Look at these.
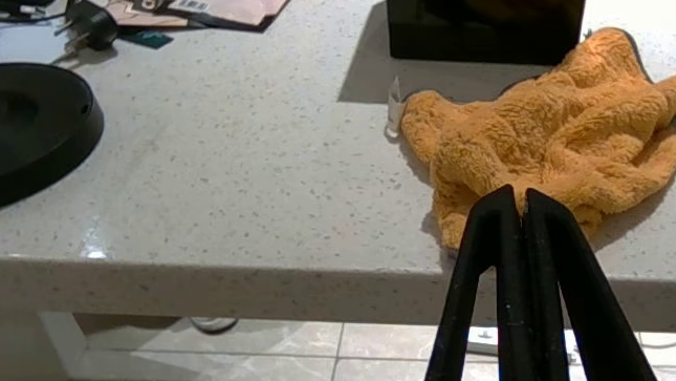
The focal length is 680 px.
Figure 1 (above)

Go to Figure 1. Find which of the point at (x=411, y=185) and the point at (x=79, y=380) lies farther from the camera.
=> the point at (x=79, y=380)
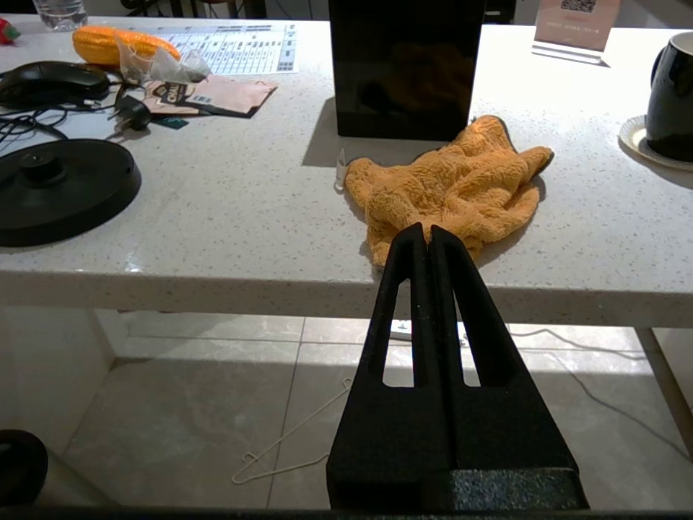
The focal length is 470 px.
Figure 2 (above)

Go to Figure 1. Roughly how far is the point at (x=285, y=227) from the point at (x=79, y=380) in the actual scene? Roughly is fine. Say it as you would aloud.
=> one hundred twenty-three centimetres
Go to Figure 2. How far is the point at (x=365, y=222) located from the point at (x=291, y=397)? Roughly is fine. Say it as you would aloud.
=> ninety-eight centimetres
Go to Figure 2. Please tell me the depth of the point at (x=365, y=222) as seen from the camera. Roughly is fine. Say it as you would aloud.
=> thirty-nine centimetres
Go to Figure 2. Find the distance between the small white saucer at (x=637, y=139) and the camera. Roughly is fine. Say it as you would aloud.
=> forty-seven centimetres
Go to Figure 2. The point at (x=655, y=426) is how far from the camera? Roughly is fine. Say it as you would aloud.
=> one hundred thirteen centimetres
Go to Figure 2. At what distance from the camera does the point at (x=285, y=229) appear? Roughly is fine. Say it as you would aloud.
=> thirty-nine centimetres
